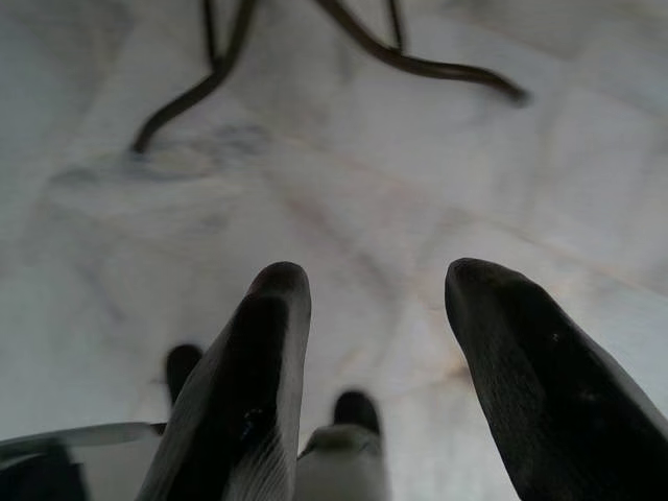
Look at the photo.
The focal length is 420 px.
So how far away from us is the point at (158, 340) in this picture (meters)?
Roughly 0.665 m.
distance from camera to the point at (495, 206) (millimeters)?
Roughly 659 mm.
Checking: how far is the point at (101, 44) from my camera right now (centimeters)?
Roughly 83.7 cm.
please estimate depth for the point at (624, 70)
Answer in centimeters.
Roughly 79.1 cm.
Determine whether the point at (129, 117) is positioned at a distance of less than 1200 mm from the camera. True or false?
True.
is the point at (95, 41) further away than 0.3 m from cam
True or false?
True.
